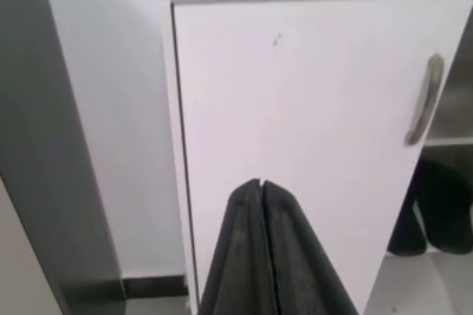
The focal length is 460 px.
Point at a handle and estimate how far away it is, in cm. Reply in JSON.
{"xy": [437, 63], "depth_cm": 43.6}
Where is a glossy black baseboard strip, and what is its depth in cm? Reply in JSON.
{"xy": [160, 286], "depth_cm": 112.2}
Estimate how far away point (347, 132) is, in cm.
49.2
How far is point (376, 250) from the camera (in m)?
0.631
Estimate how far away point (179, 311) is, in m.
1.111
